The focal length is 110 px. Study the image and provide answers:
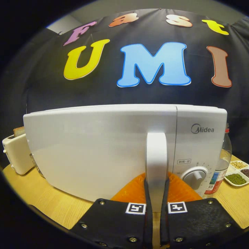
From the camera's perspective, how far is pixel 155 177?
0.104m

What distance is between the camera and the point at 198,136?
4.42 inches

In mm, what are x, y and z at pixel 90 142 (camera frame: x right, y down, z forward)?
(-48, 26, 149)

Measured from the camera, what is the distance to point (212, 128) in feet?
0.343

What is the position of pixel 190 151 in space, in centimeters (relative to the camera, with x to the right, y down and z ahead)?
(8.0, 3.9, 12.0)

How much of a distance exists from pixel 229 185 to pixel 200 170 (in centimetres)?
21.8

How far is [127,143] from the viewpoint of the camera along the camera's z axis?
0.449 ft

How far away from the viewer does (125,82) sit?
0.492 m

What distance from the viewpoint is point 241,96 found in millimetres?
330

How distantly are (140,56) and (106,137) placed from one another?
50.4 cm

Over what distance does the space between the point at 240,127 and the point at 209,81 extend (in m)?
0.334

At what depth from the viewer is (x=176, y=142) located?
4.80 inches

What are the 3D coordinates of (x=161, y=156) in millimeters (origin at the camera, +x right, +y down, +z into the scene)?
(34, 36, 101)

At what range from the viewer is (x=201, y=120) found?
4.21 inches

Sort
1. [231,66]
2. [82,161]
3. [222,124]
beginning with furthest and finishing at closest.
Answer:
[231,66], [82,161], [222,124]

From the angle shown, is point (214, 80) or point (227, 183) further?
point (214, 80)

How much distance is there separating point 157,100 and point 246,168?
0.489 m

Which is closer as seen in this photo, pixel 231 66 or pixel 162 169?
pixel 162 169

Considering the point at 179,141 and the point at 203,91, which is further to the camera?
the point at 203,91

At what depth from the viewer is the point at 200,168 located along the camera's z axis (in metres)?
0.117

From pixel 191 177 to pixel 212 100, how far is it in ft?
1.532

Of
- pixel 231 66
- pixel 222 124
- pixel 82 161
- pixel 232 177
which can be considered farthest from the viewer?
pixel 231 66

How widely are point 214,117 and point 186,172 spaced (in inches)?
3.60
